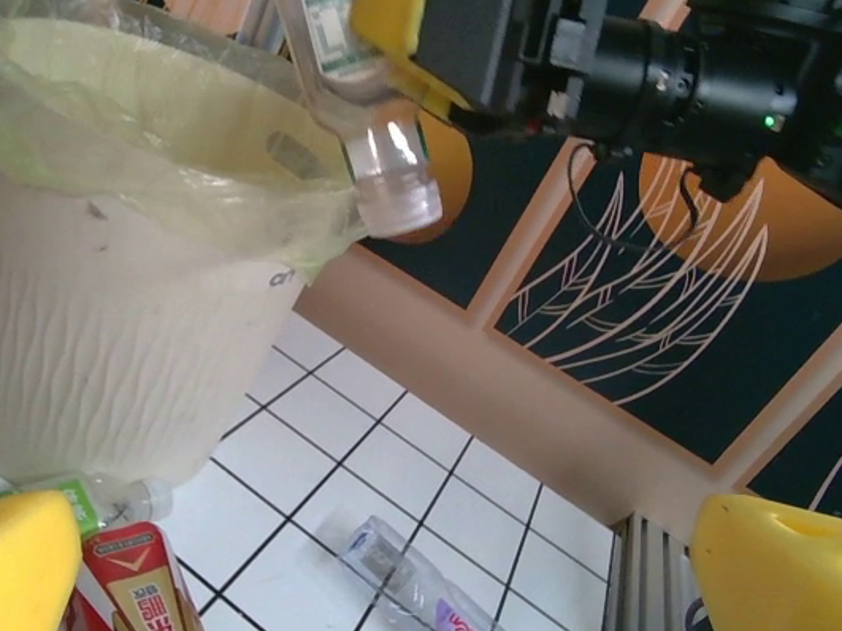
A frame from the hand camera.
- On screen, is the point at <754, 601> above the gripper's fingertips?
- No.
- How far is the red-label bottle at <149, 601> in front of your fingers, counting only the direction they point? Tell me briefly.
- It's 18.4 cm.
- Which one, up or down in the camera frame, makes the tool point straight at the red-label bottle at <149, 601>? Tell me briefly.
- In the picture, down.
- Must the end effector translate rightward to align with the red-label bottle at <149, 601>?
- no
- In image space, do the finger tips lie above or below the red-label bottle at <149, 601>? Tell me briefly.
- In the photo, the finger tips are above the red-label bottle at <149, 601>.
